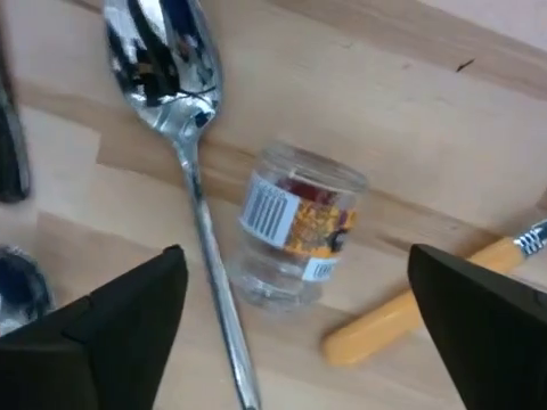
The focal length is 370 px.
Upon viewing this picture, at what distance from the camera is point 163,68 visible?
128 millimetres

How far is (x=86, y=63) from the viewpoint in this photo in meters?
0.147

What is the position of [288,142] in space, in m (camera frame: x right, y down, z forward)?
(0.006, -0.026, 0.153)

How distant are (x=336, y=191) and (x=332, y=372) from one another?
0.359 ft

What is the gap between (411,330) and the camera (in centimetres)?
17.3

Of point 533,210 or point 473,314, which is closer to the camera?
point 473,314

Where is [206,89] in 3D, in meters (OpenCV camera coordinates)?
(-0.024, -0.042, 0.135)

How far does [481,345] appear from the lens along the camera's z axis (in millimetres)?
78

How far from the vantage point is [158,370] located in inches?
3.37

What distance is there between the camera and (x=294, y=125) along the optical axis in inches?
5.94

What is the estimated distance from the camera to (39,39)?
145 millimetres

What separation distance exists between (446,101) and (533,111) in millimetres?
35

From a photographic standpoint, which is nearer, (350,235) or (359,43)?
(359,43)

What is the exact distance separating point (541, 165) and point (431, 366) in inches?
4.13

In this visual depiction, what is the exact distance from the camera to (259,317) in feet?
0.578

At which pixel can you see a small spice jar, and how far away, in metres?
[292,232], 0.121 metres

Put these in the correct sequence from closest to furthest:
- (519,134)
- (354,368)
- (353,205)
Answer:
(353,205)
(519,134)
(354,368)

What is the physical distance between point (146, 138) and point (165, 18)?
0.167ft
